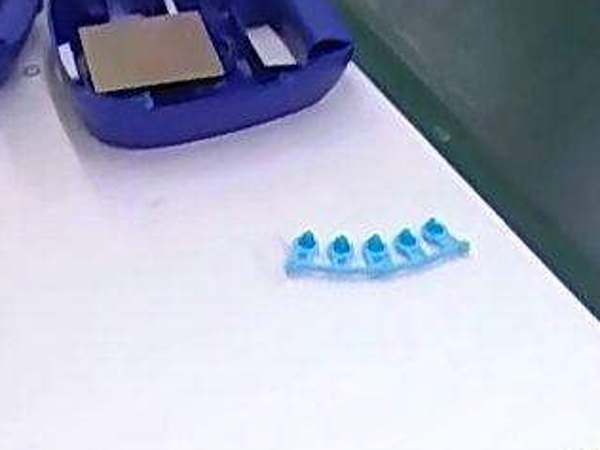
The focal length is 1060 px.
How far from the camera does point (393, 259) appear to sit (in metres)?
0.564

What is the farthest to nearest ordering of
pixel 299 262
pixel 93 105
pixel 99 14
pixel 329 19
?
pixel 329 19 → pixel 99 14 → pixel 93 105 → pixel 299 262

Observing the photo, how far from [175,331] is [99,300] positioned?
65 millimetres

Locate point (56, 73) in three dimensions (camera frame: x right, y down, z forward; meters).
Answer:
(-0.160, -0.100, 0.688)

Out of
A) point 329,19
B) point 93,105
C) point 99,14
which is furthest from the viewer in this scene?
point 329,19

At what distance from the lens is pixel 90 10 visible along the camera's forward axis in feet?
2.340

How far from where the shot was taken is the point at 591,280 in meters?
0.554

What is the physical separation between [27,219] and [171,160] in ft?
0.576

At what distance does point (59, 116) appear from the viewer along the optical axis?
64.9cm

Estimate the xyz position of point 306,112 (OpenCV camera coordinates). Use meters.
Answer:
(0.004, -0.069, 0.657)

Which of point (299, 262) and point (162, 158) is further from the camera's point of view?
point (162, 158)

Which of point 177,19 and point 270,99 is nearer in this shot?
point 270,99

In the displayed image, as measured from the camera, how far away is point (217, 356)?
2.738ft

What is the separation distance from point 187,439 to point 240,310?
0.597 ft

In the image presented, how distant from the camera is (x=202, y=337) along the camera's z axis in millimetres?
832

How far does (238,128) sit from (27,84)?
14.6 centimetres

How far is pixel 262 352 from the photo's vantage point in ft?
2.706

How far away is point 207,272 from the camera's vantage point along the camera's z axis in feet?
2.526

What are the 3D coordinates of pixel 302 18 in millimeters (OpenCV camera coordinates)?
(2, -151, 775)

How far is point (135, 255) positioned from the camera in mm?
758

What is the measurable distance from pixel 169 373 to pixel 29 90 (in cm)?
29.7
